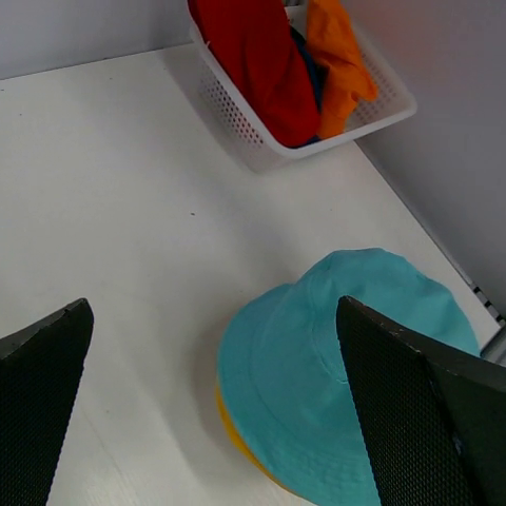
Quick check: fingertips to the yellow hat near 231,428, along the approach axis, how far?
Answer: 0.041 m
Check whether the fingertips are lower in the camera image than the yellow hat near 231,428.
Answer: no
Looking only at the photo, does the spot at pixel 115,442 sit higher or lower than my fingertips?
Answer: lower
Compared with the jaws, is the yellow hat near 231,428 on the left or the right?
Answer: right
